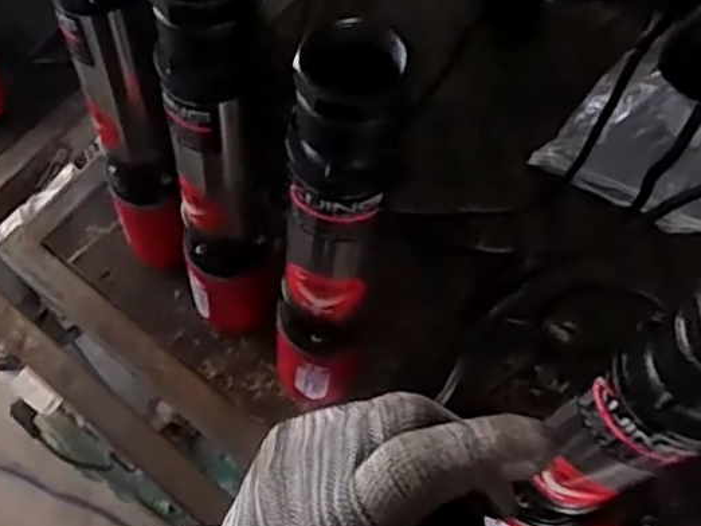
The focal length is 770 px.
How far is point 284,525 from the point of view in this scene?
267mm

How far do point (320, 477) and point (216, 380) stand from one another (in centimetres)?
49.8

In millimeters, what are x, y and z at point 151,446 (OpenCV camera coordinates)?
(-196, 179, 734)

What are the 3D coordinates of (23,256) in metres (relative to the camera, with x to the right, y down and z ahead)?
(-0.350, -0.006, 0.779)

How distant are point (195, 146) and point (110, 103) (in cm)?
12.4

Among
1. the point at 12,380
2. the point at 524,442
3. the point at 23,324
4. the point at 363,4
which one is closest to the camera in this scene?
the point at 524,442

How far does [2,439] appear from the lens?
1.44 meters

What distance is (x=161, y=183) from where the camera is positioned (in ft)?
2.13

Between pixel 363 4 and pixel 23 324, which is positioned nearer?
pixel 23 324

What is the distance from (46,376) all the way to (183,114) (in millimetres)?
401

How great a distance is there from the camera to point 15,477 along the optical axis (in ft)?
4.65

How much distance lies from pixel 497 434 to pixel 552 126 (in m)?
0.68

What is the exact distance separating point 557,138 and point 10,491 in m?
1.17

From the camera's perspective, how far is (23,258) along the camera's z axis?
30.67 inches

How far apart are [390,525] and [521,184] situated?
653 millimetres

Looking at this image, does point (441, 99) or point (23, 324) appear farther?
point (441, 99)

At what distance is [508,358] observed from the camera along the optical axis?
2.530 ft

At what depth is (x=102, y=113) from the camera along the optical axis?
0.57 metres

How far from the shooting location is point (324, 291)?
1.720 ft

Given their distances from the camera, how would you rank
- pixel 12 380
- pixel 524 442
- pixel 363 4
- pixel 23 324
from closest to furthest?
pixel 524 442, pixel 23 324, pixel 12 380, pixel 363 4

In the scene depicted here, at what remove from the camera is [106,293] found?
2.557 feet

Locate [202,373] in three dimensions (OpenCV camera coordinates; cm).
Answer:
(-14.9, 10.9, 74.9)

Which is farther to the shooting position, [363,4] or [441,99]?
[363,4]
